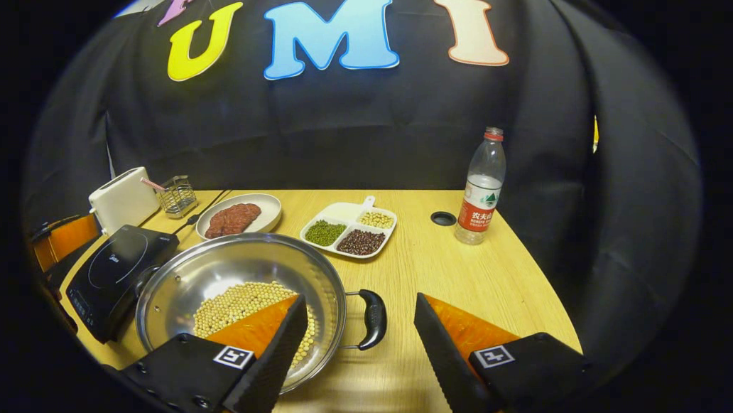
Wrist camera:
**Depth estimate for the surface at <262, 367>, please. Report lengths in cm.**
Looking through the camera, the surface at <262, 367> is about 6.2 cm away.

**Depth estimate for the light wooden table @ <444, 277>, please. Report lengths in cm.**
Looking through the camera, the light wooden table @ <444, 277> is about 32.5 cm away.

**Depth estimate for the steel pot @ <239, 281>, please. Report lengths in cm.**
Looking through the camera, the steel pot @ <239, 281> is about 29.2 cm away.

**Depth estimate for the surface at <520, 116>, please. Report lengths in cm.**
Looking through the camera, the surface at <520, 116> is about 47.9 cm away.

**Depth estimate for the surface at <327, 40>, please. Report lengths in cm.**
Looking through the camera, the surface at <327, 40> is about 42.7 cm away.

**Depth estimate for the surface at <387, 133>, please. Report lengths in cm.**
Looking through the camera, the surface at <387, 133> is about 56.0 cm away.

